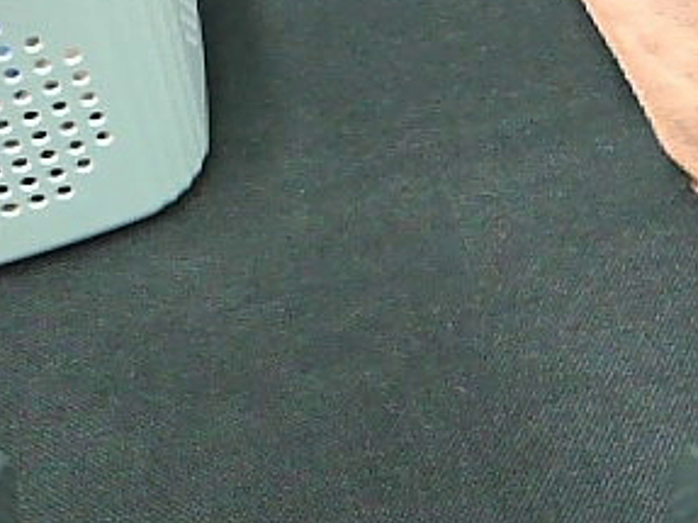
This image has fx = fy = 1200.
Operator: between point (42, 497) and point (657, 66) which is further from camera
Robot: point (657, 66)
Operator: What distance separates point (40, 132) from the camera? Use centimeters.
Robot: 42.7 centimetres
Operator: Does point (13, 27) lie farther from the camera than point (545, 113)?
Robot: nope
